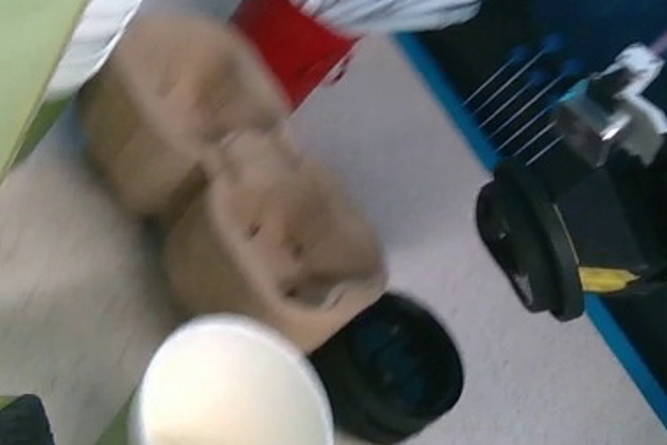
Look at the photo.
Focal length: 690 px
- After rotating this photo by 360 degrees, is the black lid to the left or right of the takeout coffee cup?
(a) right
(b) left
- (a) right
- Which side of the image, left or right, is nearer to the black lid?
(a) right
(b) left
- (a) right
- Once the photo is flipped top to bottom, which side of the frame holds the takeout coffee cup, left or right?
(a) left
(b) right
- (a) left
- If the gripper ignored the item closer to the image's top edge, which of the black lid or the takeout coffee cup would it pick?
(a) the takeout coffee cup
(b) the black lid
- (a) the takeout coffee cup
